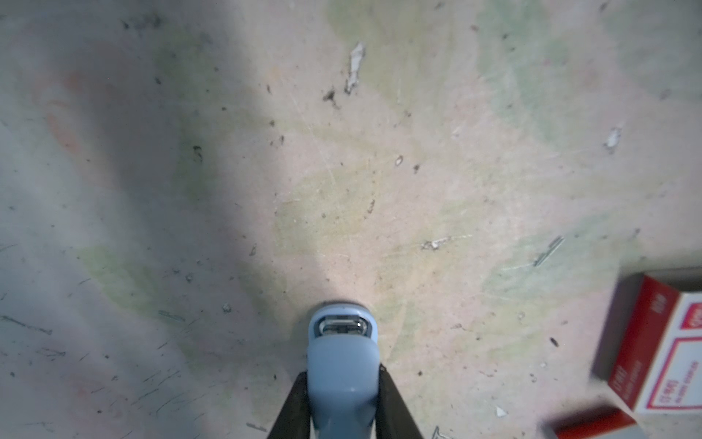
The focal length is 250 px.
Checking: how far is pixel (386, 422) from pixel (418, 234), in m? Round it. About 0.05 metres
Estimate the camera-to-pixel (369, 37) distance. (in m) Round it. About 0.07 metres
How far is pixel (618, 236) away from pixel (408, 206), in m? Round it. About 0.07 metres
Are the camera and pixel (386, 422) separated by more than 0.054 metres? Yes
